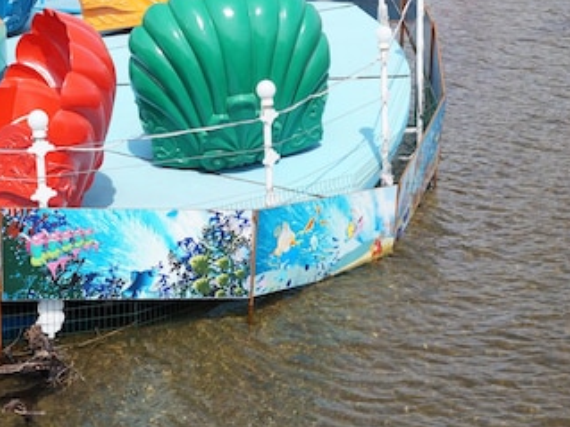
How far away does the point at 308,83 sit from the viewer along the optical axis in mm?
16225

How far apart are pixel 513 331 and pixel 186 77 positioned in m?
4.55

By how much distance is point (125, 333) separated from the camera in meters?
14.0

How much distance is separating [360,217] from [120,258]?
113 inches

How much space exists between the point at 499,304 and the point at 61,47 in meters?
5.61

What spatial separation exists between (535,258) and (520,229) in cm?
78

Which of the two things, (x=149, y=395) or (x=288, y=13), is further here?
(x=288, y=13)

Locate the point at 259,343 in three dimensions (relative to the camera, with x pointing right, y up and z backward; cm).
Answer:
(-25, -128, -1379)

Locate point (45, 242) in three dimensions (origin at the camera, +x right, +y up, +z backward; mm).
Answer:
(-2219, -265, -12902)

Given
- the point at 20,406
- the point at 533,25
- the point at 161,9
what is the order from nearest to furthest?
the point at 20,406, the point at 161,9, the point at 533,25

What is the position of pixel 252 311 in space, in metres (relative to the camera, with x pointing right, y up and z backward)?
(-0.33, -1.00, -14.21)

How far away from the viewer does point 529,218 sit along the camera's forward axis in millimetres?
16622

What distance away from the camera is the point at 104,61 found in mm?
14750

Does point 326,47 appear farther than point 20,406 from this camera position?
Yes

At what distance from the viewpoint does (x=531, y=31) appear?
24.0 meters

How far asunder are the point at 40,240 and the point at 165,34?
354 cm

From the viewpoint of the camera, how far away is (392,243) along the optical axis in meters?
15.5

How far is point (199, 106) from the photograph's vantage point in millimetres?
15625

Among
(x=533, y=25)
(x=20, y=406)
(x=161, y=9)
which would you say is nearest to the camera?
(x=20, y=406)

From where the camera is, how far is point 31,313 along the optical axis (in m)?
13.7

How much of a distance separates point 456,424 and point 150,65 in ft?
18.3

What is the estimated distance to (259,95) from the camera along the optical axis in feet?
46.7

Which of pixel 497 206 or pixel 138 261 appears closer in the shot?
pixel 138 261
